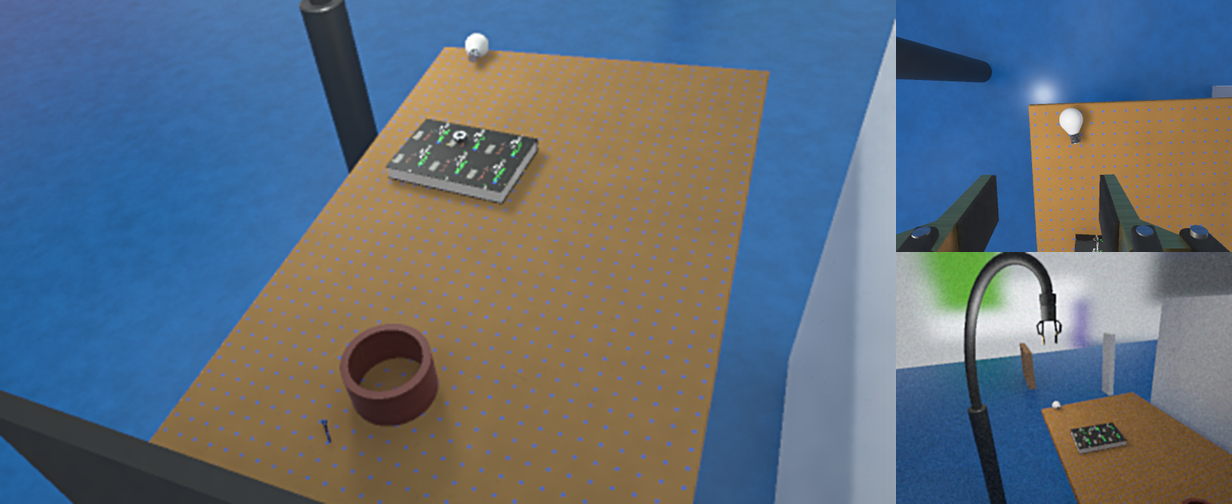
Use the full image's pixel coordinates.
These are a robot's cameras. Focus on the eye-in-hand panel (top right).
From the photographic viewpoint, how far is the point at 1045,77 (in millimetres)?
1083

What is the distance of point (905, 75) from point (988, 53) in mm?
550

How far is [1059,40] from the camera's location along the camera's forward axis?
105.9 centimetres

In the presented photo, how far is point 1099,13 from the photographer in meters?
1.037

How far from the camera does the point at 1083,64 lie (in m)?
1.070

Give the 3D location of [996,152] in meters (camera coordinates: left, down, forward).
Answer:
(0.298, 0.117, 1.140)

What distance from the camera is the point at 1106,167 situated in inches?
17.71

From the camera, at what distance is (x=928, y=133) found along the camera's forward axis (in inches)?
44.77

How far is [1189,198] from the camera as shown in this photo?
1.487 feet

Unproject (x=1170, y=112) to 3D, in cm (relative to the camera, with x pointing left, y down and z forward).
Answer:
(-18.1, -2.3, 43.1)

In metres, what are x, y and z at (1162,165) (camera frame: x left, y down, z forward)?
(-0.172, 0.069, 0.446)

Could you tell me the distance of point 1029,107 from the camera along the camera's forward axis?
0.438 meters

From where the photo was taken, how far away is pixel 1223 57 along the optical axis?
1.046 m

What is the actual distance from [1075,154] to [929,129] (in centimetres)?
91.2
